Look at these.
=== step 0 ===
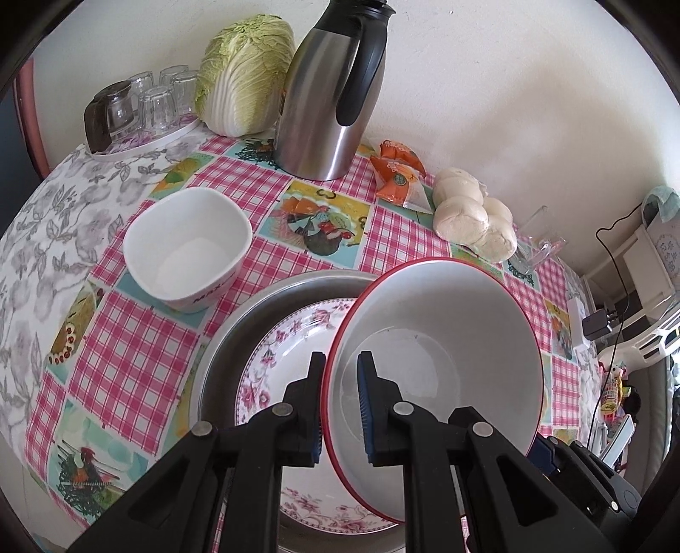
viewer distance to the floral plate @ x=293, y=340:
0.19 m
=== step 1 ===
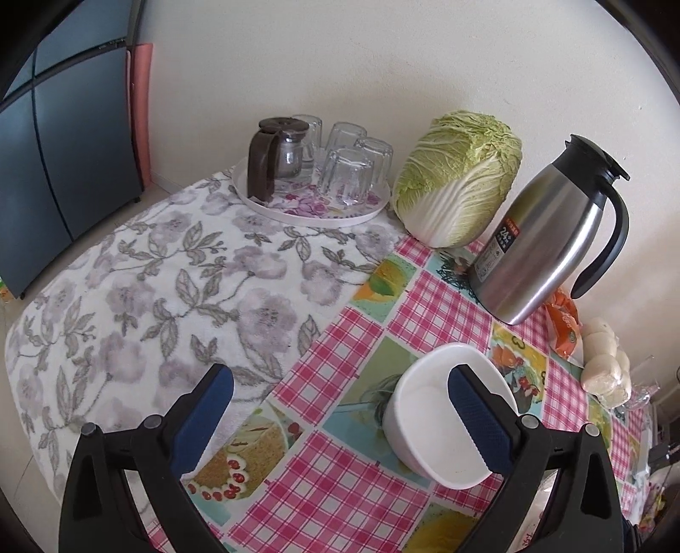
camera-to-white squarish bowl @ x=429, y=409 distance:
0.22 m
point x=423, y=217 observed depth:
0.32 m
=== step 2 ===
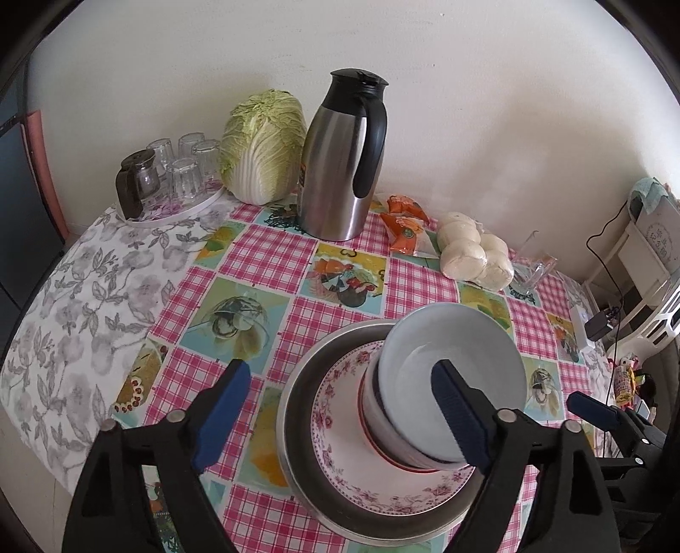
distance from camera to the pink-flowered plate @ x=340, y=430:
0.22 m
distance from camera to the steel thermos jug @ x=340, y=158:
0.32 m
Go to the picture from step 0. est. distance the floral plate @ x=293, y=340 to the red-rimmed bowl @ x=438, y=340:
0.10 m
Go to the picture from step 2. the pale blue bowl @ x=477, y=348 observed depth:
0.18 m
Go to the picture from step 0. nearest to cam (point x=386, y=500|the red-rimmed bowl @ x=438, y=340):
point x=386, y=500
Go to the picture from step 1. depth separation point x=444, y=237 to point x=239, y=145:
0.30 m
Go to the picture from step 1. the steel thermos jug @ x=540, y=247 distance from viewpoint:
0.24 m
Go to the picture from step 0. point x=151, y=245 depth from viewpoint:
0.20 m
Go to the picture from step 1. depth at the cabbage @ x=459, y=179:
0.26 m
